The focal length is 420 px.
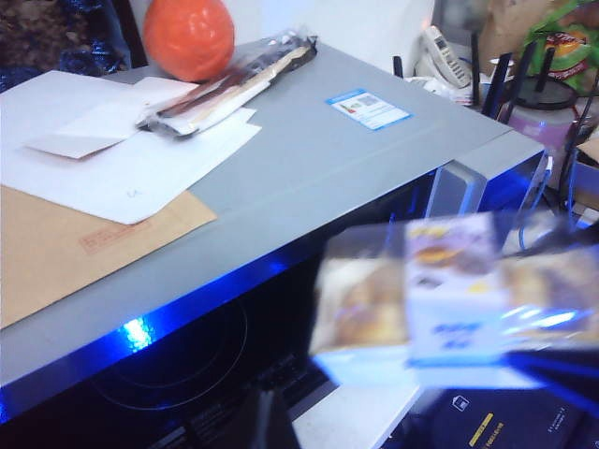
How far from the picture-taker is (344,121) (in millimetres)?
334

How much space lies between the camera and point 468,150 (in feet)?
1.00

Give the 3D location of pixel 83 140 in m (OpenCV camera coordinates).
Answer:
(-0.156, -0.059, 0.298)

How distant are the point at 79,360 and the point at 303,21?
640mm

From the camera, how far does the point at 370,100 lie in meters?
0.36

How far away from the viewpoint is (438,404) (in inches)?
26.83

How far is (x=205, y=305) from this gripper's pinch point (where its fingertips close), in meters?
0.12

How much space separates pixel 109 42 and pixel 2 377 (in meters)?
0.47

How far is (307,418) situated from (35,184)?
29.9 centimetres

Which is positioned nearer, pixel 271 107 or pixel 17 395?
pixel 17 395

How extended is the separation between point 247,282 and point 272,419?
142mm

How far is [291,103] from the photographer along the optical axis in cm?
35.6

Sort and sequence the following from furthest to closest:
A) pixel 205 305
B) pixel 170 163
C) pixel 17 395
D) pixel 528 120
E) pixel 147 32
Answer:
pixel 528 120, pixel 147 32, pixel 170 163, pixel 205 305, pixel 17 395

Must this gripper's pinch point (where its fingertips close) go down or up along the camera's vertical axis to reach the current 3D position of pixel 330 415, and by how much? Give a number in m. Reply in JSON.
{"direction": "down", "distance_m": 0.143}

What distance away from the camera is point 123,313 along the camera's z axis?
192 mm

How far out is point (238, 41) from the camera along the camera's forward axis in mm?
613

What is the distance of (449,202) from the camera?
307 mm

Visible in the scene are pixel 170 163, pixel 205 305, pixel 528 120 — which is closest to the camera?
pixel 205 305

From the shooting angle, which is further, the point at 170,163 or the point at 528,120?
the point at 528,120

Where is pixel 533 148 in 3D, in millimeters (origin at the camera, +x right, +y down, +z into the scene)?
(165, -57, 313)

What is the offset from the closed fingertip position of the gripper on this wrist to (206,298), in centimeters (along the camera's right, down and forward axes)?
(-4.1, -0.2, 11.4)

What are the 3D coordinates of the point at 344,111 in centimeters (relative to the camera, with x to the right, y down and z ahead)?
(3.0, -9.3, 34.6)

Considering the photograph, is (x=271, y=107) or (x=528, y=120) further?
(x=528, y=120)

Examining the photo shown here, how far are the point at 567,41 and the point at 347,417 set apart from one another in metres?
0.80

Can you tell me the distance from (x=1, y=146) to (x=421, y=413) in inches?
25.55

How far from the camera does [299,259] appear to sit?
24.0cm

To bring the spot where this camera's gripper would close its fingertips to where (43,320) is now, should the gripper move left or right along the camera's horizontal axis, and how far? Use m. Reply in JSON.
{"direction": "left", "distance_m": 0.107}
